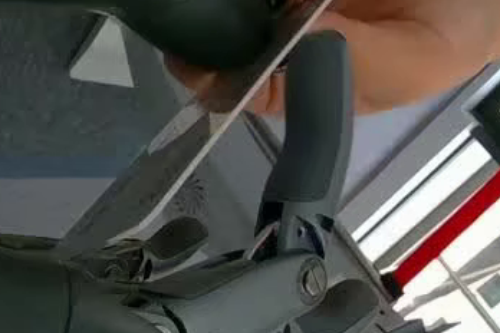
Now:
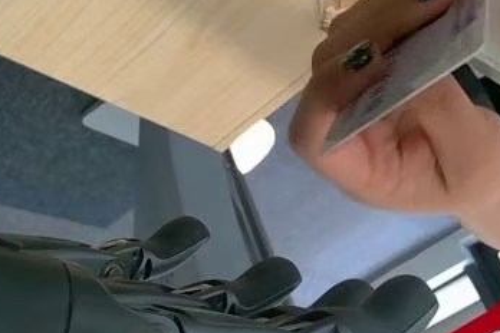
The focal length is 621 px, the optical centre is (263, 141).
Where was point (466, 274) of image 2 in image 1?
[473, 137]
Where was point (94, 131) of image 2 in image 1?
[83, 81]
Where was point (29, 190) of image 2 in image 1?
[34, 157]
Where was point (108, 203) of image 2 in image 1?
[115, 150]
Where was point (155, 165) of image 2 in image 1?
[156, 99]
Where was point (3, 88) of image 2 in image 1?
out of view
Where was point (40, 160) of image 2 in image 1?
[38, 124]
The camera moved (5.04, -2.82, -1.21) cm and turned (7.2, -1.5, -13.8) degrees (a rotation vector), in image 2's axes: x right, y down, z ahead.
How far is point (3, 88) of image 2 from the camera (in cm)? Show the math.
In image 1: out of view, so can't triangulate
Estimated depth ~ 148.7 cm
